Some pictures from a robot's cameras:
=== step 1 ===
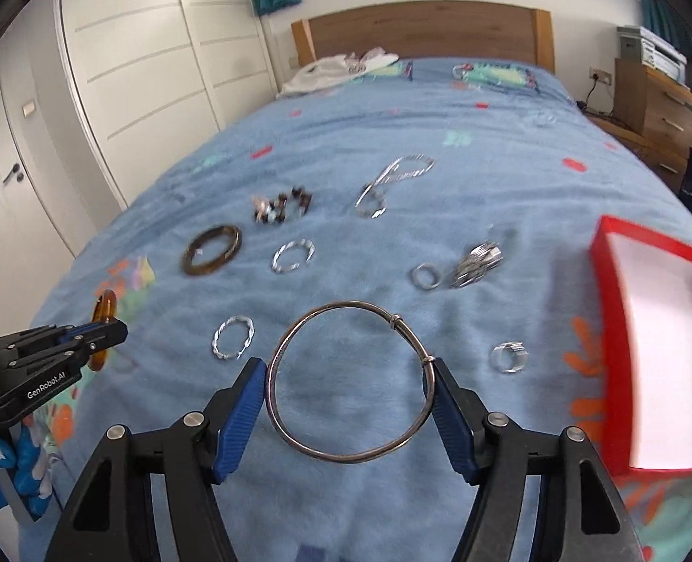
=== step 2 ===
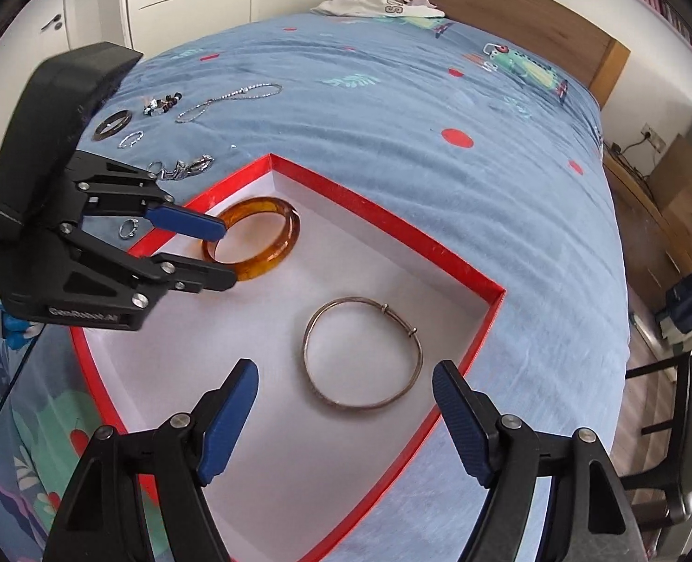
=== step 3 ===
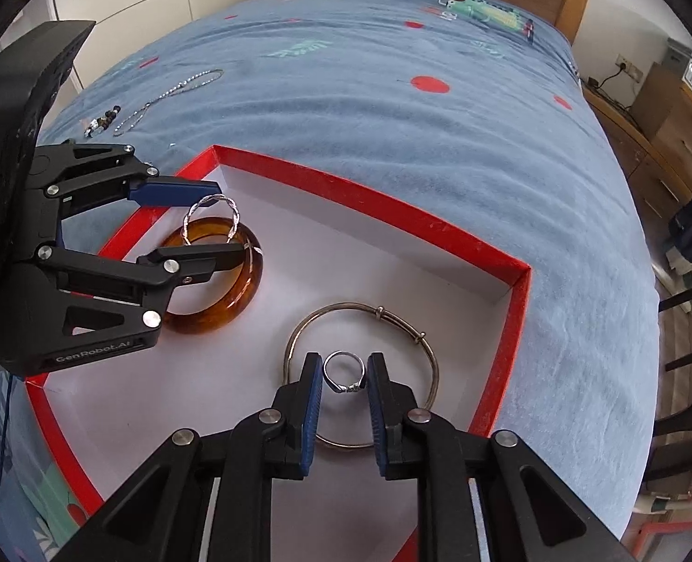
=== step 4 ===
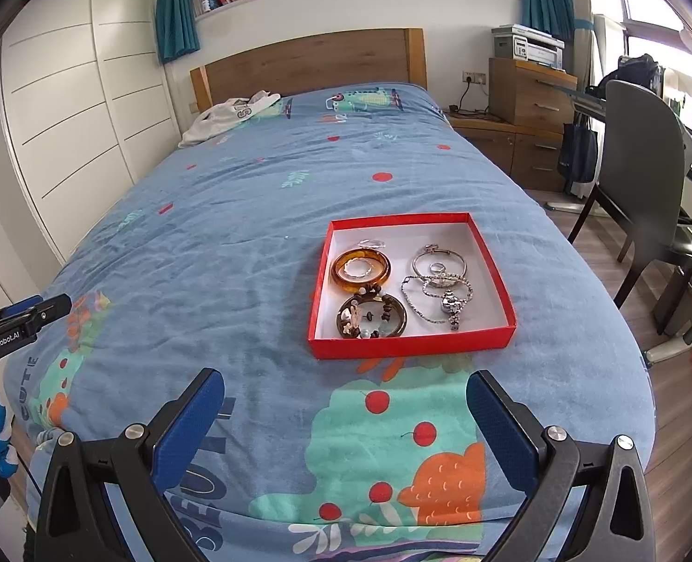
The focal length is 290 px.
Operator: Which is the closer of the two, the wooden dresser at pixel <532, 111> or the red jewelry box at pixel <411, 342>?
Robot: red jewelry box
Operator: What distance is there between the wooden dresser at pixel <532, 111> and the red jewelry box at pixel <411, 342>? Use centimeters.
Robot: 175.7
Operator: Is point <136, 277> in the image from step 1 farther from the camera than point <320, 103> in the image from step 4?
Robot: No
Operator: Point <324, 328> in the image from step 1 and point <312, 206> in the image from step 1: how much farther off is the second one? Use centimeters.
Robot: 11.3
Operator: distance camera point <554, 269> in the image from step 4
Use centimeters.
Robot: 32.7
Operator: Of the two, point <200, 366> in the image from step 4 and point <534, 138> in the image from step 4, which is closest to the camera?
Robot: point <200, 366> in the image from step 4
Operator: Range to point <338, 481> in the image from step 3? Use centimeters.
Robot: 9.9
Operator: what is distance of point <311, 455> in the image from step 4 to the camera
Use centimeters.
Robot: 21.4
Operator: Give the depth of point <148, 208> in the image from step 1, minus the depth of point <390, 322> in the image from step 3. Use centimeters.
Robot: 36.0
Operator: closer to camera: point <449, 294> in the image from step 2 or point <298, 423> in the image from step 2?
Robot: point <298, 423> in the image from step 2
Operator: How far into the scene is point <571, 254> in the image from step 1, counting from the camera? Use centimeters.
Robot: 19.1
